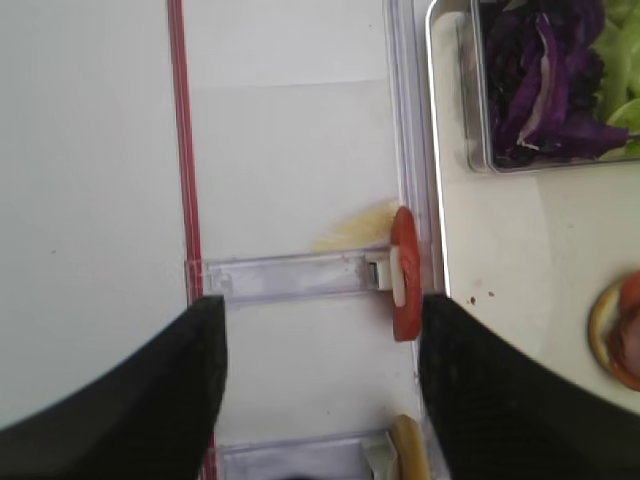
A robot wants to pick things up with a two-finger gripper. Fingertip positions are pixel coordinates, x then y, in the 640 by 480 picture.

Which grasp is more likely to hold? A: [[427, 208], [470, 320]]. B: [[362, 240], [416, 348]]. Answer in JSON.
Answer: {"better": "B", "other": "misses"}

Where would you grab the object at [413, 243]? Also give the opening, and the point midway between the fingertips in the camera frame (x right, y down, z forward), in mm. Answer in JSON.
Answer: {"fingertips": [[358, 274], [425, 270]], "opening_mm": 49, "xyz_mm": [51, 40, 352]}

